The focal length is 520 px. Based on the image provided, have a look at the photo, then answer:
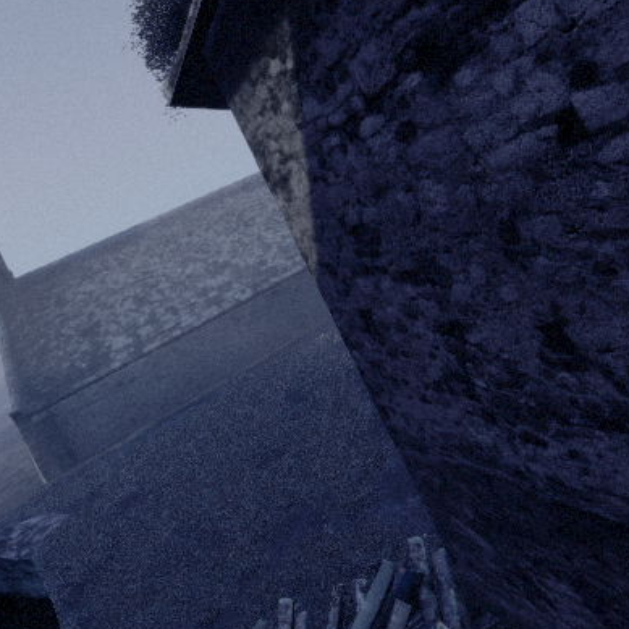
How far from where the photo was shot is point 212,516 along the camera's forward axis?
11776mm

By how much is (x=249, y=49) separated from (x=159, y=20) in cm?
120

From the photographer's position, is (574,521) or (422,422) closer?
(574,521)

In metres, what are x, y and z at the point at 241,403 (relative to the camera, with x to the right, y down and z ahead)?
(-2.63, 3.01, 18.33)

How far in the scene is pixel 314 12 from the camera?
3.55 m

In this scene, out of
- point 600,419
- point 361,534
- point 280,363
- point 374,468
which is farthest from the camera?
point 280,363

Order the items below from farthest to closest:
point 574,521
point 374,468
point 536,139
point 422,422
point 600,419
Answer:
point 374,468 → point 422,422 → point 574,521 → point 600,419 → point 536,139

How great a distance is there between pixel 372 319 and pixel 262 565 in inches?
244

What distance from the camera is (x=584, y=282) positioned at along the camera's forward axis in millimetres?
2877

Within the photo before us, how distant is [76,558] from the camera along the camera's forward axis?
40.9 feet

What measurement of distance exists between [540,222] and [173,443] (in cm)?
1649

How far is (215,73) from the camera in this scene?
550 centimetres

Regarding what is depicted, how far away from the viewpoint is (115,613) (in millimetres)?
9279

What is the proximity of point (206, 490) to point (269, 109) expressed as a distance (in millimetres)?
10256

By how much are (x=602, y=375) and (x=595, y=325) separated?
346 mm

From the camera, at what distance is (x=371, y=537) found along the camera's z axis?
8.34 meters

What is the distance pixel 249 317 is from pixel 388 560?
18.3m

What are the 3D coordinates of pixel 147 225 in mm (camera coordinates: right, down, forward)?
(-9902, -5323, 29408)

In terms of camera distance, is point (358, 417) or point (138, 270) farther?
point (138, 270)

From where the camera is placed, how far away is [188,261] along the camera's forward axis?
27.0 metres

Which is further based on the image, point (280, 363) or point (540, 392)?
point (280, 363)

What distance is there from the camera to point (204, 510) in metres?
11.6

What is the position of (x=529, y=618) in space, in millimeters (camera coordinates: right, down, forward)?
(2099, 2975, 5678)
